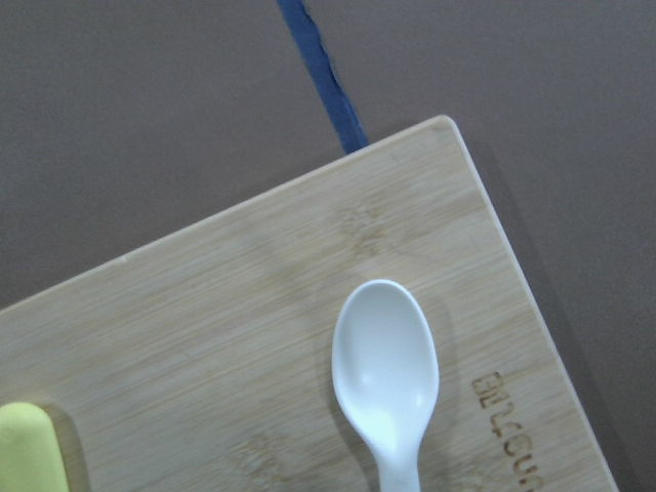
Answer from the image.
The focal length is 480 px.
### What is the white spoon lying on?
The white spoon is lying on a wooden board.

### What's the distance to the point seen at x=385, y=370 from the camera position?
The depth is 6.1 in.

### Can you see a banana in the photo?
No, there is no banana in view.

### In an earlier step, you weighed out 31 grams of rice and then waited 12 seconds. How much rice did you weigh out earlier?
I weighed out 31 grams of rice.

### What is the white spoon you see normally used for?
It is normally used for eating, stirring or serving food.

